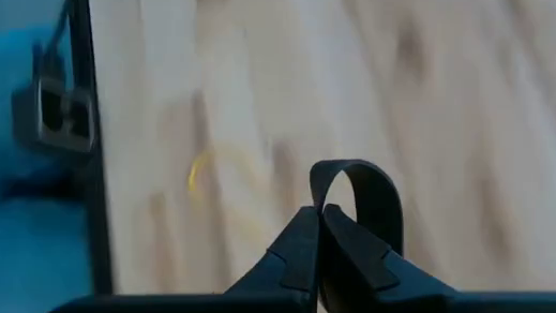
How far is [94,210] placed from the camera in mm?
276

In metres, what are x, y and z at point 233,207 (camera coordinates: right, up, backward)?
(-0.032, -0.036, -0.248)

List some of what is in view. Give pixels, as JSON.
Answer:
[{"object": "black rubber band", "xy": [361, 187]}]

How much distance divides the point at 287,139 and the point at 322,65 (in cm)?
5.9

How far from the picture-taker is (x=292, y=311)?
33mm

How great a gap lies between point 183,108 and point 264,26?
0.09 meters

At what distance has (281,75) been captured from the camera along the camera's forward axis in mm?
257

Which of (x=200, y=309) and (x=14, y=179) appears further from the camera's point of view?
(x=14, y=179)

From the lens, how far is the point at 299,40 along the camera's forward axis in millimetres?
259

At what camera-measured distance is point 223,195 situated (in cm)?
25.1

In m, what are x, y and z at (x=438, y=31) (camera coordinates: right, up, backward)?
(0.110, 0.085, -0.233)

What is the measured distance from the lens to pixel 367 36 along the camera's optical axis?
24.5 cm

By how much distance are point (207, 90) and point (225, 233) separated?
11.0 cm

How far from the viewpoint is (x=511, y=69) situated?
216 millimetres

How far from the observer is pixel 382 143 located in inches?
9.02

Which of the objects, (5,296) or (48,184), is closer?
(5,296)

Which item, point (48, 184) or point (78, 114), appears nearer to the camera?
point (78, 114)

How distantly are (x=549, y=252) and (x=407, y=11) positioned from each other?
0.18m
